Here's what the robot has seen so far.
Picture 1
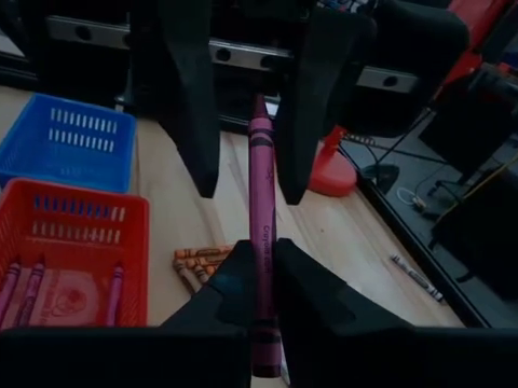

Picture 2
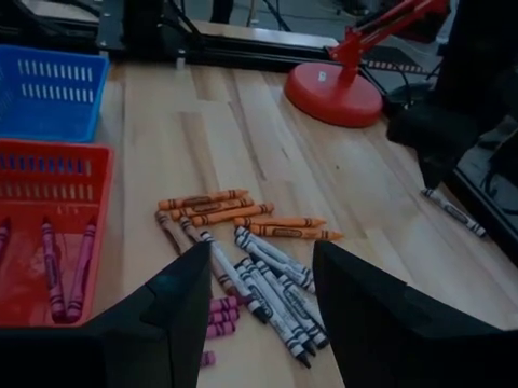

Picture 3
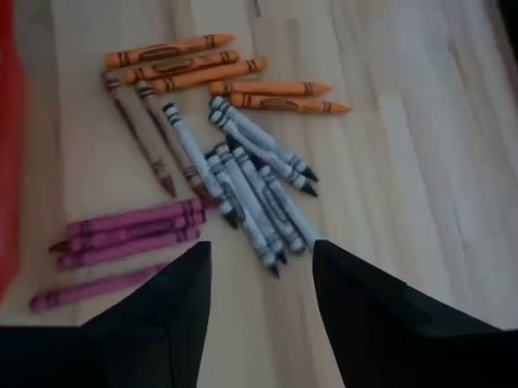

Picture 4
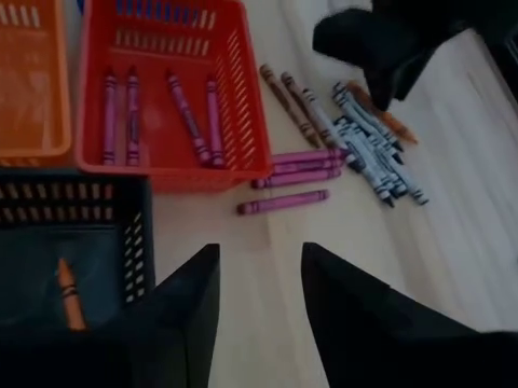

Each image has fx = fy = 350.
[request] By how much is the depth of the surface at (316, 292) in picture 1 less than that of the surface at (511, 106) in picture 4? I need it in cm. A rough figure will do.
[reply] 39 centimetres.
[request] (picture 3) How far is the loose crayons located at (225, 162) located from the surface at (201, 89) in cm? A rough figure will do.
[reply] Approx. 6 centimetres.
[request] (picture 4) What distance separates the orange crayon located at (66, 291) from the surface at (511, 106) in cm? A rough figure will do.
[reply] Approx. 53 centimetres.
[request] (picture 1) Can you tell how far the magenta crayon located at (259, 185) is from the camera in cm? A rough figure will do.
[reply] Approx. 11 centimetres.
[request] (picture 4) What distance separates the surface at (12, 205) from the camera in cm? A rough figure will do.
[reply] Approx. 18 centimetres.
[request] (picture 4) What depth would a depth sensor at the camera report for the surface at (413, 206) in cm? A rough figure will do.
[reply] Approx. 33 centimetres.
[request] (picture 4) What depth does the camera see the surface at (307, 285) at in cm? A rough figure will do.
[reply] Approx. 10 centimetres.
